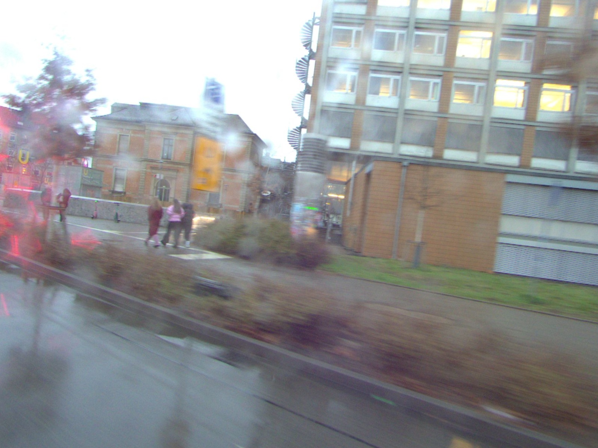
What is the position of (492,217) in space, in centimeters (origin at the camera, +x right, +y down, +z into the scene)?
(939, -29, 1771)

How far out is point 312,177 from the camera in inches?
480

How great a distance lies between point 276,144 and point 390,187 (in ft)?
42.7

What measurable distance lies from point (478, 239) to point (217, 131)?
15383 mm

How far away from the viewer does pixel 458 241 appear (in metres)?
17.9

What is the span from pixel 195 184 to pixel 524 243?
16982 mm

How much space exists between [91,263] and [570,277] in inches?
775

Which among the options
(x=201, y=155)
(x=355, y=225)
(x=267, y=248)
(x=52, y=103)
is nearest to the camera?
(x=201, y=155)

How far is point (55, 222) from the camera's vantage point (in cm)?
968

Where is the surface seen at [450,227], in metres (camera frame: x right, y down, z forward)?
(7.48, 0.17, 18.05)

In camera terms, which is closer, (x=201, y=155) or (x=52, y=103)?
(x=201, y=155)

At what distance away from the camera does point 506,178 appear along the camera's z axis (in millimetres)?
17641

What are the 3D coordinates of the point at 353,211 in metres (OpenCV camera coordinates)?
(3.72, -0.84, 25.20)

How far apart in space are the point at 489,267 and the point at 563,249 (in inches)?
135

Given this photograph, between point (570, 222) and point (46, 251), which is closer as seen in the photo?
point (46, 251)

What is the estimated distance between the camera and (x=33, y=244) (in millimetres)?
10305

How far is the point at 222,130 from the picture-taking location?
21.6 feet

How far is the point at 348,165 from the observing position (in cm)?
3415

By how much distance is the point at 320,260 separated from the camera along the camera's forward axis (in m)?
11.6

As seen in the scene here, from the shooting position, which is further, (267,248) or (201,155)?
(267,248)

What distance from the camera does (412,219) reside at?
60.3 ft

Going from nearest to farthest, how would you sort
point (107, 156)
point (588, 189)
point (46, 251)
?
point (46, 251) < point (588, 189) < point (107, 156)

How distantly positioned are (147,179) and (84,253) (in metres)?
3.37
